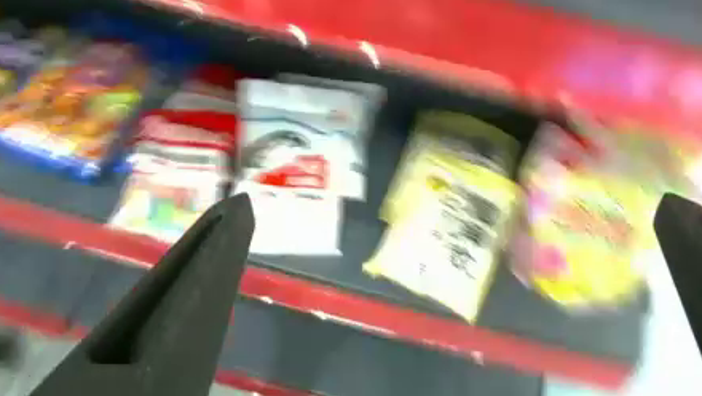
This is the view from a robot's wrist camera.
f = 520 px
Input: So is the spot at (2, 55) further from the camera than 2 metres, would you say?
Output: no
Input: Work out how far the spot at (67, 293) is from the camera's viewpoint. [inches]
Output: 41.2 inches
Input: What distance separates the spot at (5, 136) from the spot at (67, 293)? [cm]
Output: 45.9 centimetres
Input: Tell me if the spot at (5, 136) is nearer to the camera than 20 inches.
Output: no
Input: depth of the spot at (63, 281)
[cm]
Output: 105.6 centimetres
